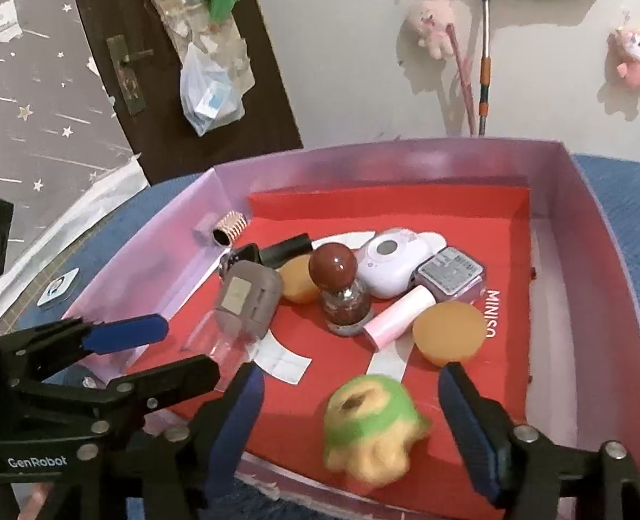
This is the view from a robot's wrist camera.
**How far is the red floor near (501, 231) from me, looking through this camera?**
213 millimeters.

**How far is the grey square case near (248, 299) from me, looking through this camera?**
204 millimeters.

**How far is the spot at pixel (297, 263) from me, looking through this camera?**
231 millimeters.

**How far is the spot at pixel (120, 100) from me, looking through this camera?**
728 millimeters.

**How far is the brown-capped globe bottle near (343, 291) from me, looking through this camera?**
183 millimeters.

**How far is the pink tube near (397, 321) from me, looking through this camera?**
171 millimeters.

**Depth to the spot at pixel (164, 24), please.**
764 millimeters.

